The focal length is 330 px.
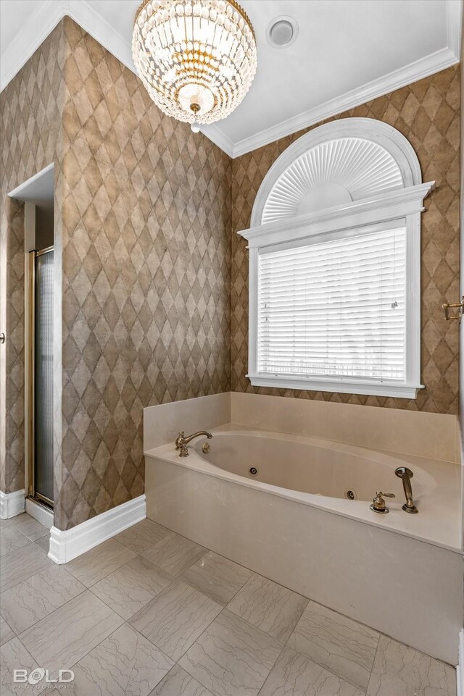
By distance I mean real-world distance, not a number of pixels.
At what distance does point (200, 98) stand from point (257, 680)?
7.16 ft

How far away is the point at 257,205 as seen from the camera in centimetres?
277

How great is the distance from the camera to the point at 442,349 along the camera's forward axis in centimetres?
200

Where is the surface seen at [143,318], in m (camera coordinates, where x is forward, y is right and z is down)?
(2.12, -0.58, -0.19)

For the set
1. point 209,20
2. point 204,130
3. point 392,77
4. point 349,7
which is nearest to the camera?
point 209,20

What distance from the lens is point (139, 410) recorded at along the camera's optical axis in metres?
2.11

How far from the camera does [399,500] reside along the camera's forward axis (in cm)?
176

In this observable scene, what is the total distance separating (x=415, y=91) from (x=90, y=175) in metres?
2.11

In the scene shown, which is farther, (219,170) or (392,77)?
(219,170)

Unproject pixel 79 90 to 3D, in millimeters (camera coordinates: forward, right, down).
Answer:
(1767, -829, -1398)

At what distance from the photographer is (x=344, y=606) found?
4.52 feet

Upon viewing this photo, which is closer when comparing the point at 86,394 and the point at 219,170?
the point at 86,394

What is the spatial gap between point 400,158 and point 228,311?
1665 millimetres

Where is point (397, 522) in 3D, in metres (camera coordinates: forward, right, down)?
(1.29, 0.66, 0.69)

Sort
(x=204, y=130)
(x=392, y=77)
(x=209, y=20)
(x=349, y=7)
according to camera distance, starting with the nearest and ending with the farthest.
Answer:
(x=209, y=20), (x=349, y=7), (x=392, y=77), (x=204, y=130)

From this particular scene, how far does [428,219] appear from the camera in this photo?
6.70 ft

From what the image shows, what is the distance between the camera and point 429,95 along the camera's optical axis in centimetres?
205

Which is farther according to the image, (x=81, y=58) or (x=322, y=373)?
(x=322, y=373)

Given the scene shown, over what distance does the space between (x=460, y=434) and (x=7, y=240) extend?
2.97 metres

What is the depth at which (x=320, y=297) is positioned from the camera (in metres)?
2.46

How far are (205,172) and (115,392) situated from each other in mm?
1892

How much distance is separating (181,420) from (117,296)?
1013mm

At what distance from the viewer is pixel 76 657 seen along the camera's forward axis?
46.7 inches
